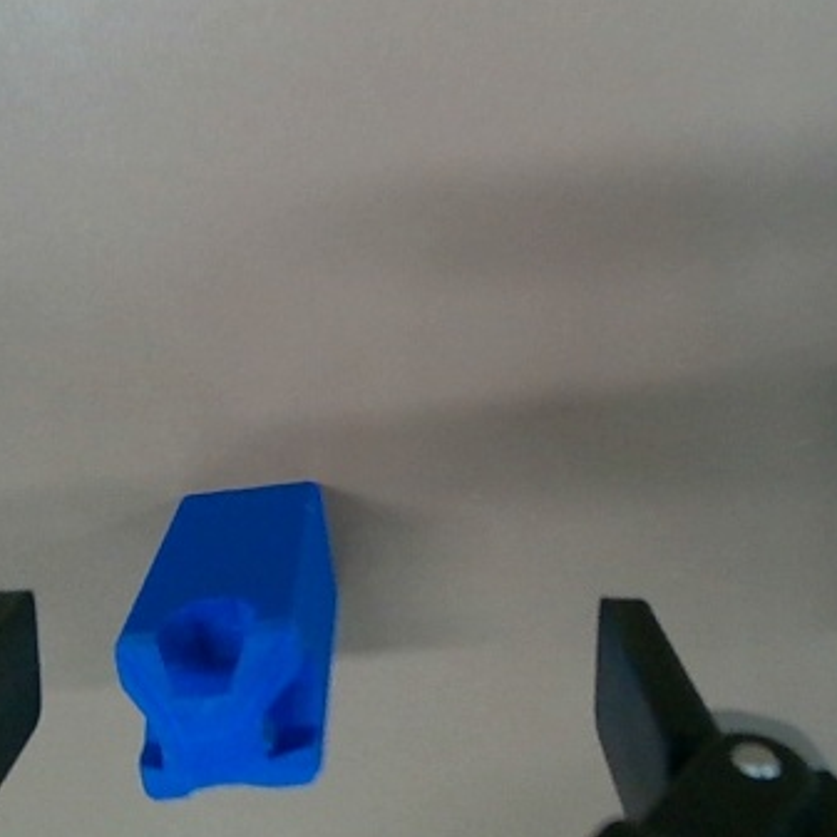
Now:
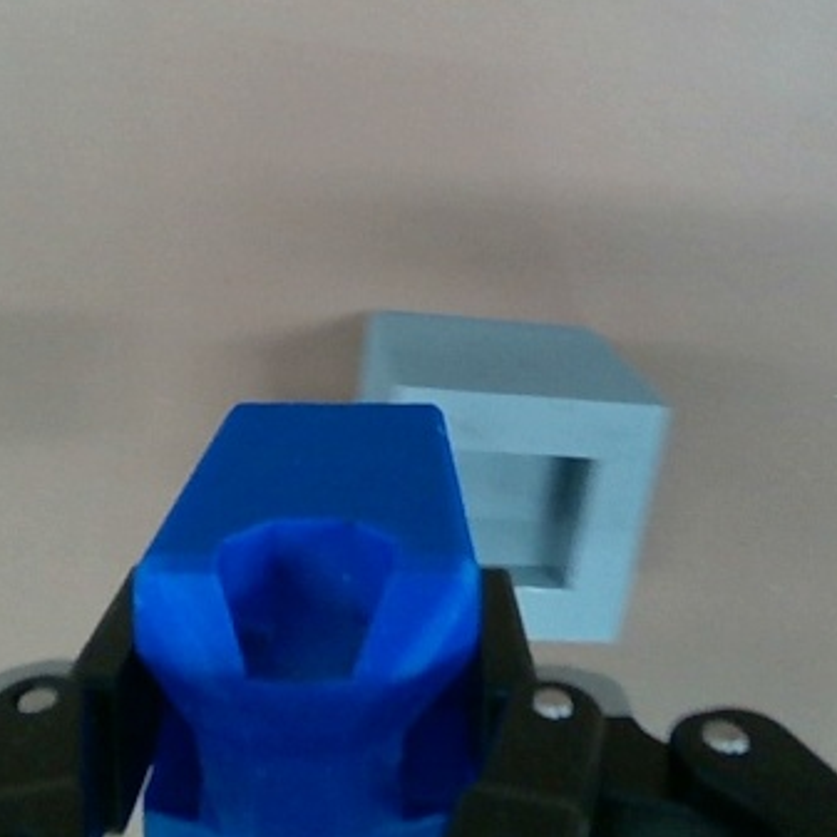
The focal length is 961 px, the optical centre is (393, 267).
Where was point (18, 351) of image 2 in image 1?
[630, 412]
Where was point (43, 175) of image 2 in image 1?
[639, 200]
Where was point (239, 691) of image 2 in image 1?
moved
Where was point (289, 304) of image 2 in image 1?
out of view
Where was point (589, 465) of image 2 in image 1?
out of view
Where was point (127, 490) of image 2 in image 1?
[768, 554]
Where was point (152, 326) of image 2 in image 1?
[781, 355]
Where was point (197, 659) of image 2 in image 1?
moved
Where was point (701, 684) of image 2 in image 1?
out of view
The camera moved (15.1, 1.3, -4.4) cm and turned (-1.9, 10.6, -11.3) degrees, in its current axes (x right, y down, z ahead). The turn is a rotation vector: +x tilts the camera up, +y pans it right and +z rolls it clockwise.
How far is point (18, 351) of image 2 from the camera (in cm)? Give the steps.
In image 1: (630, 412)
Lens distortion: small
Corrected for the turn = (630, 412) rotated by (1.9, -10.6, 11.3) degrees = (419, 402)
Shift in x = 419 - 18 = 401 px
Pixels from centre = 419 - 393 = 26 px
Depth = (focal length · move right - pixels from centre · move ahead) / shift = (961 · 15.1 - 26 · (-4.4)) / 401 = (14511.1 - (-114.4)) / 401 = 14625.5 / 401 = 36.5 cm
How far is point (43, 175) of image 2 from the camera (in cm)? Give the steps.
In image 1: (639, 200)
Lens distortion: small
Corrected for the turn = (639, 200) rotated by (1.9, -10.6, 11.3) degrees = (469, 202)
Shift in x = 469 - 43 = 426 px
Pixels from centre = 469 - 393 = 76 px
Depth = (focal length · move right - pixels from centre · move ahead) / shift = (961 · 15.1 - 76 · (-4.4)) / 426 = (14511.1 - (-334.4)) / 426 = 14845.5 / 426 = 34.8 cm
